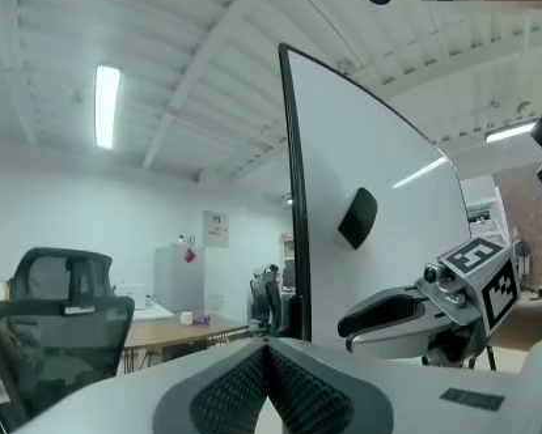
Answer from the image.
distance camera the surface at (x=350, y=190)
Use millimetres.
380 mm
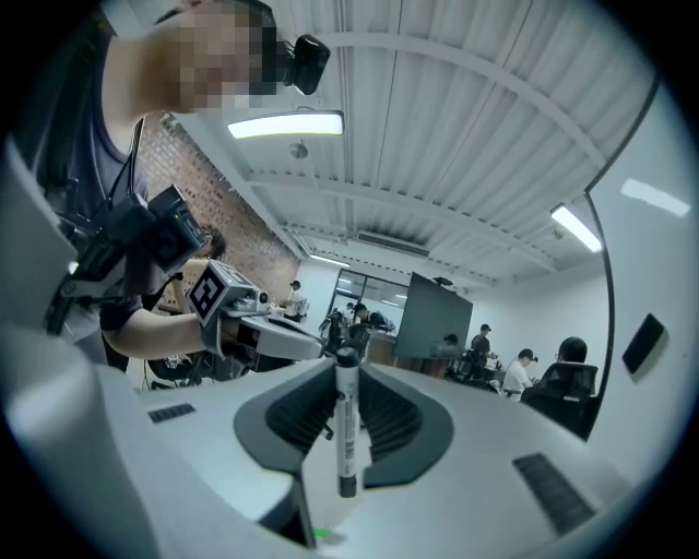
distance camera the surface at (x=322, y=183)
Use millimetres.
2191 mm
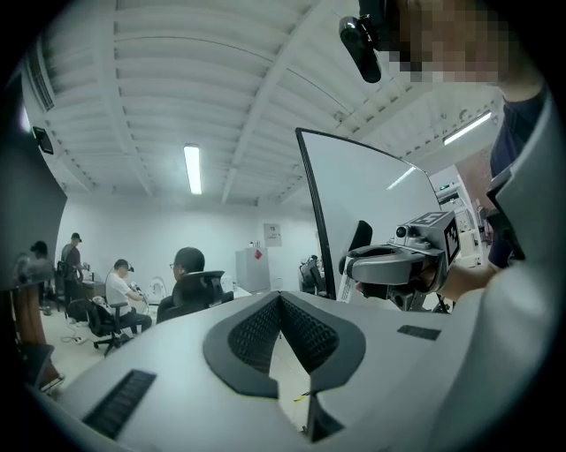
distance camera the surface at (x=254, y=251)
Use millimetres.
2613 mm
